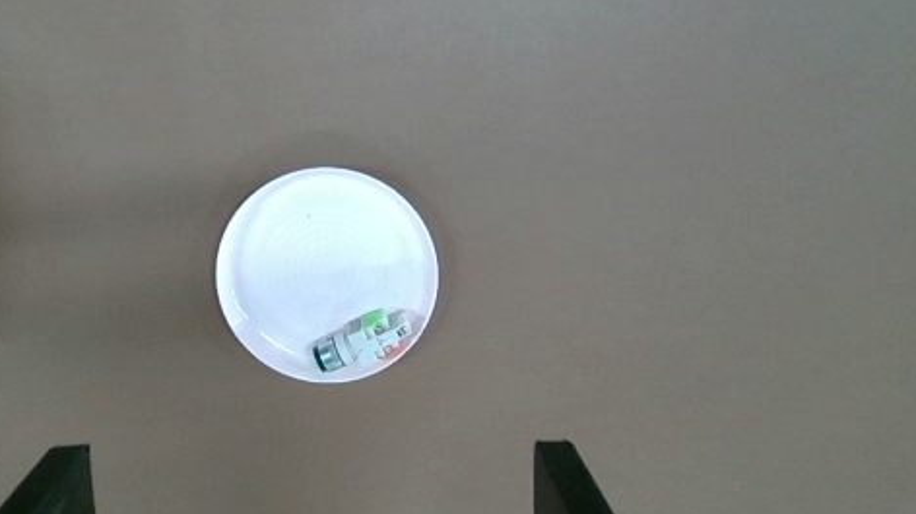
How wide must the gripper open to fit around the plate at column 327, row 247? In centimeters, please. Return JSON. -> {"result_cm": 18}
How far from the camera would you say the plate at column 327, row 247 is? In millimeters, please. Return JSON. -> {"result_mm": 634}
